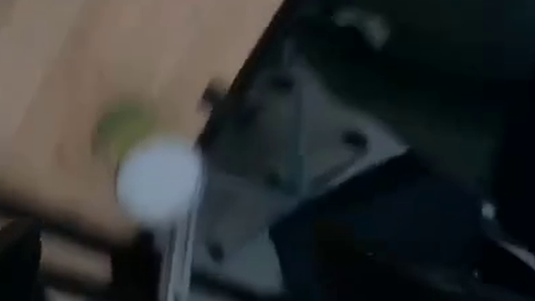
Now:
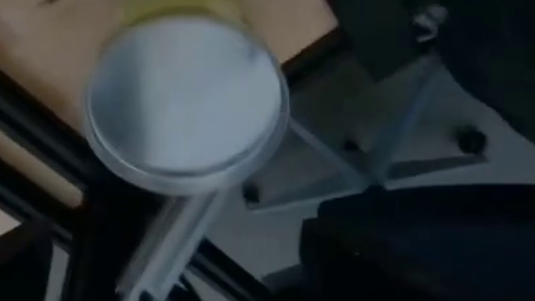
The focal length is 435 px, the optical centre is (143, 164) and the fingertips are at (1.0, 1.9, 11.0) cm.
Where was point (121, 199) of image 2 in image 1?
[137, 260]
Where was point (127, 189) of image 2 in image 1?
[136, 253]
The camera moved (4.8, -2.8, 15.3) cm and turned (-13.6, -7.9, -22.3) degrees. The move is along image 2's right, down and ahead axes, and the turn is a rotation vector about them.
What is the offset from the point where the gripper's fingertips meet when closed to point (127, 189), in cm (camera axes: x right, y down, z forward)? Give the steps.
Same point in image 1: (136, 253)
Lens distortion: small
Corrected for the turn = (136, 253) rotated by (13.6, 7.9, 22.3) degrees = (181, 153)
Disparity in x = 181 - 127 = 54 px
Pixels from centre = 181 - 143 = 38 px
Depth = (focal length × move right - pixels from centre × move ahead) / disparity = (435 × 4.8 - 38 × 15.3) / 54 = (2088 - 581.4) / 54 = 1506.6 / 54 = 27.9 cm
Right of the camera = (x - centre x) × depth / focal length = (127 - 143) × 27.9 / 435 = -1.0 cm
Down from the camera = (y - centre y) × depth / focal length = (189 - 164) × 27.9 / 435 = 1.6 cm
From the fingertips = (right, down, depth) - fingertips = (-1.0, 1.6, 27.9) - (1.0, 1.9, 11.0) = (-2.0, -0.3, 16.9) cm
Is that point where the fingertips would close? no
